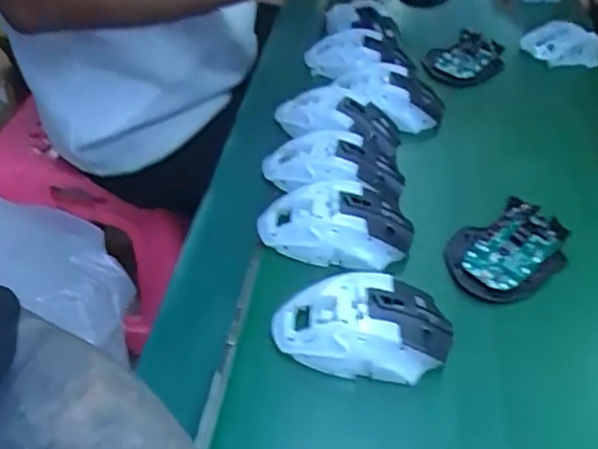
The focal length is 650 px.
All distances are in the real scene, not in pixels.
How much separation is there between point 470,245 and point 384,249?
2.83 inches

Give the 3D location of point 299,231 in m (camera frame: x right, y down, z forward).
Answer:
(0.000, 0.005, 0.480)

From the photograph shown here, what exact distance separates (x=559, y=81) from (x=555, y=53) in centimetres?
5.5

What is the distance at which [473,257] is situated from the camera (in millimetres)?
489

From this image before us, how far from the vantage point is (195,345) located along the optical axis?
18.63 inches

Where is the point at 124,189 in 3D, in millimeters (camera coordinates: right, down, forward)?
(-224, -45, 847)

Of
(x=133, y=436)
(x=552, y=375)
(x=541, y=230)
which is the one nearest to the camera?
(x=133, y=436)

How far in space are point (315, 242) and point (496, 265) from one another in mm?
140

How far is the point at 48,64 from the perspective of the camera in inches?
28.90

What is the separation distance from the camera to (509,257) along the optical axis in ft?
1.638

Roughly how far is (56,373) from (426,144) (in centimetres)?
42.0

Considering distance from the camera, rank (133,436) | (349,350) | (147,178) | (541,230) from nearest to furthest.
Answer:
(133,436), (349,350), (541,230), (147,178)

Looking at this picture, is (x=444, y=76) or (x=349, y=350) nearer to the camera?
(x=349, y=350)

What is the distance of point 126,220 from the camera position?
3.084 feet

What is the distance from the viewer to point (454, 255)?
1.622 feet

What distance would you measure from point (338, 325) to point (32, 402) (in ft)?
0.590

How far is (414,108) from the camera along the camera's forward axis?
616 mm

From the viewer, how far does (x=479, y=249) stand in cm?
49.4

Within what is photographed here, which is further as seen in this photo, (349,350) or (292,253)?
(292,253)

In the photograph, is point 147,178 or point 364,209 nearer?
point 364,209

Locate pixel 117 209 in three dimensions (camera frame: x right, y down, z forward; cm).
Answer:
(-25.6, -2.2, 93.1)

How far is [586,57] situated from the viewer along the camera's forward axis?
2.568ft

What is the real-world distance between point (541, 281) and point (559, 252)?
34 millimetres
